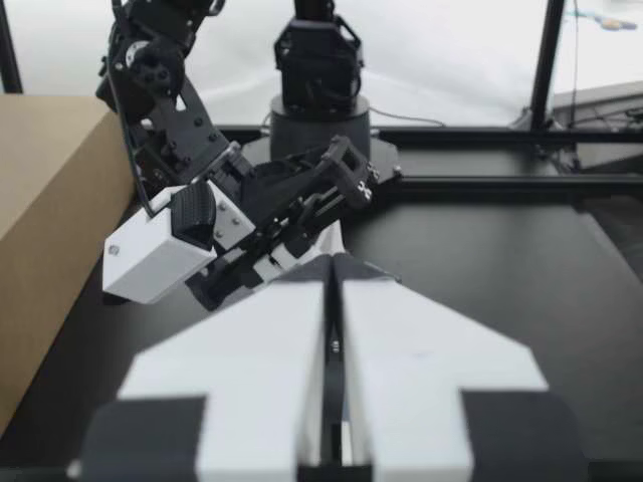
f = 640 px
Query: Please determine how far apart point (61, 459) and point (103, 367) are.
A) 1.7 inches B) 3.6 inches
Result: B) 3.6 inches
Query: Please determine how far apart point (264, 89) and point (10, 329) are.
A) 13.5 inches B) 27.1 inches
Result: B) 27.1 inches
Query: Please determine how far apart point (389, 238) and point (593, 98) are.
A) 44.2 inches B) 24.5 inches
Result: B) 24.5 inches
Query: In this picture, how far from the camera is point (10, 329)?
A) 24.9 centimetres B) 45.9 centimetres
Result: B) 45.9 centimetres
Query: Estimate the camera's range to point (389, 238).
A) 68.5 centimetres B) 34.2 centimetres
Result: A) 68.5 centimetres
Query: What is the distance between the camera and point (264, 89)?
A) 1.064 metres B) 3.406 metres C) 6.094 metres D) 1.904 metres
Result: A) 1.064 metres
